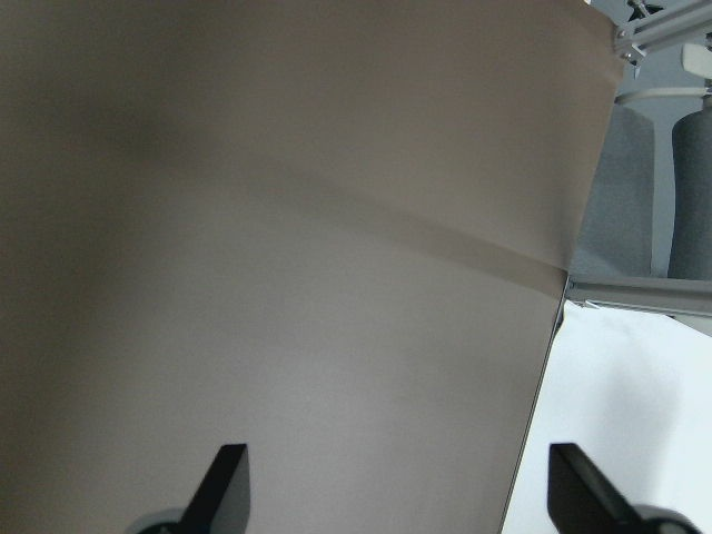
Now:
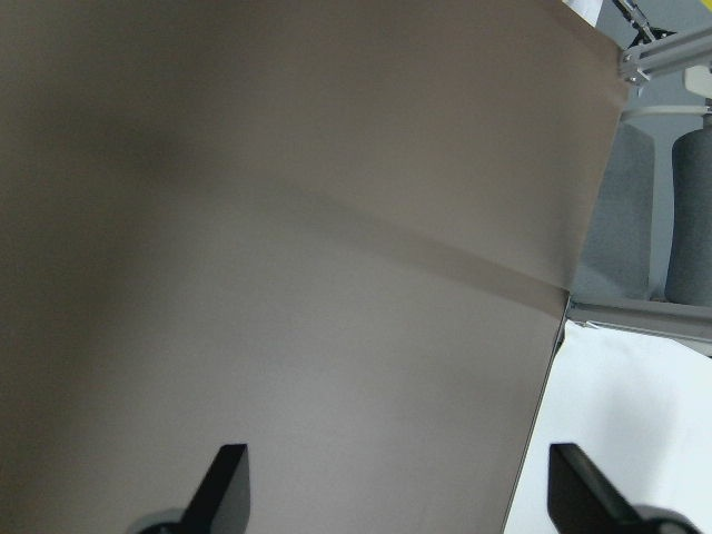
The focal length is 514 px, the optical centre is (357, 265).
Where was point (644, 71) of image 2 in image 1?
[639, 47]
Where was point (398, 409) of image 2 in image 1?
[396, 392]
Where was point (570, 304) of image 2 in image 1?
[568, 284]
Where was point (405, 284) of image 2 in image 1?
[400, 265]
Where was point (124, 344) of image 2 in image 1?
[115, 328]
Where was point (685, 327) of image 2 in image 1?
[685, 304]
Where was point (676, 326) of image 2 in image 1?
[676, 303]
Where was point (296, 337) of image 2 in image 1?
[290, 320]
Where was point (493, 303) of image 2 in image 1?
[490, 284]
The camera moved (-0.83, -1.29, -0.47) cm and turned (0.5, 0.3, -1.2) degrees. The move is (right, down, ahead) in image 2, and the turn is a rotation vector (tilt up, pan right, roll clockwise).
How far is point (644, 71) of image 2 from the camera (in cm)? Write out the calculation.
In image 1: (639, 47)
Lens distortion: small
Corrected for the turn = (639, 47) rotated by (-0.5, -0.3, 1.2) degrees = (639, 59)
Shift in y = 59 − 71 = -12 px
Pixels from centre = 59 − 265 = -206 px
Depth = (focal length × move down − pixels from centre × move ahead) / shift = (514 × (-1.29) − (-206) × (-0.47)) / (-12) = (-663.06 − 96.82) / (-12) = -759.88 / (-12) = 63.3 cm
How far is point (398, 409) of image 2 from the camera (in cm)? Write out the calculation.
In image 1: (396, 392)
Lens distortion: small
Corrected for the turn = (396, 392) rotated by (-0.5, -0.3, 1.2) degrees = (391, 397)
Shift in y = 397 − 409 = -12 px
Pixels from centre = 397 − 265 = 132 px
Depth = (focal length × move down − pixels from centre × move ahead) / shift = (514 × (-1.29) − 132 × (-0.47)) / (-12) = (-663.06 − (-62.04)) / (-12) = -601.02 / (-12) = 50.1 cm
